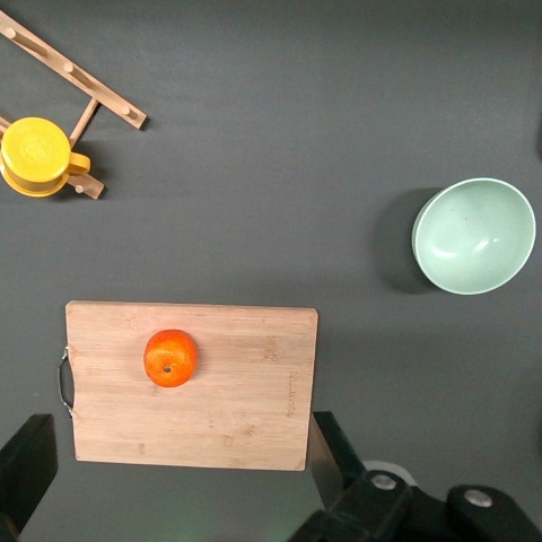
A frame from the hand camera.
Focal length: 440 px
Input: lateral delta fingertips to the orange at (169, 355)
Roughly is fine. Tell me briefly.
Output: 42mm to the left.
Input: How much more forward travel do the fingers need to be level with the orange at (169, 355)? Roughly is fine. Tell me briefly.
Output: 361mm or so.
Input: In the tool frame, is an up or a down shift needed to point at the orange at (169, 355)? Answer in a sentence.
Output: Move the gripper down.
